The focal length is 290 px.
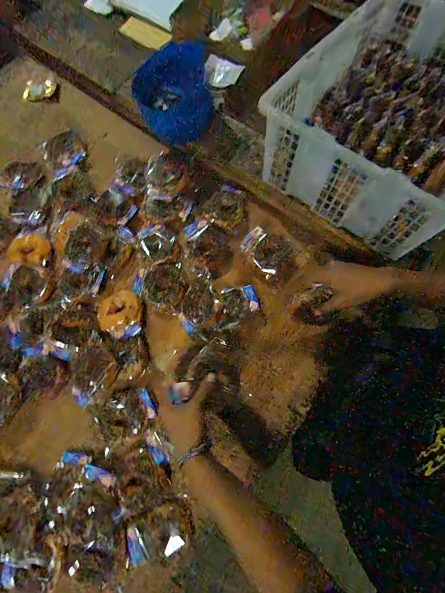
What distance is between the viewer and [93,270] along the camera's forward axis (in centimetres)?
62.2

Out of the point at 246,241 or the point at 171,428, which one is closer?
the point at 171,428

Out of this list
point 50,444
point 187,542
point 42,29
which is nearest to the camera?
point 187,542

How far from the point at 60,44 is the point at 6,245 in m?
0.56

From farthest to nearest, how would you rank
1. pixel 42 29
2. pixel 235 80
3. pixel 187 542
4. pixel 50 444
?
pixel 42 29 → pixel 235 80 → pixel 50 444 → pixel 187 542

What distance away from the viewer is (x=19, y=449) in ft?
1.85

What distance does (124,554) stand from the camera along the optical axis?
473 mm

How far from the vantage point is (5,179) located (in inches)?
27.75

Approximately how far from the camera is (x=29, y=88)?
80.7 centimetres

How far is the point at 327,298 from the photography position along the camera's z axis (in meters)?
0.51

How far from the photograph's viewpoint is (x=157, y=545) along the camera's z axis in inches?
18.81

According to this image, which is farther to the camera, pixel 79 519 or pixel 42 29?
pixel 42 29

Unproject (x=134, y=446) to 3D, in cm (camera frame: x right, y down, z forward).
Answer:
(-15.5, 26.4, 51.8)

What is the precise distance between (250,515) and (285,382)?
8.29 inches

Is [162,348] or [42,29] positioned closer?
[162,348]

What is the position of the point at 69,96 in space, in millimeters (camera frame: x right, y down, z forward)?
(-428, -559, 824)

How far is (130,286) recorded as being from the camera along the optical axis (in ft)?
1.99

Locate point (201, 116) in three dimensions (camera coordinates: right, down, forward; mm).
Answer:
(-46, -393, 642)

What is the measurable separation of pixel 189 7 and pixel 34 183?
596mm

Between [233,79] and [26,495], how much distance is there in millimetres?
928

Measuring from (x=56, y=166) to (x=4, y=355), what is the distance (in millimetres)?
446

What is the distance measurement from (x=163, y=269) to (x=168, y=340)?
0.14 metres

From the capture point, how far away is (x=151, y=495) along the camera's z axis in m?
0.50
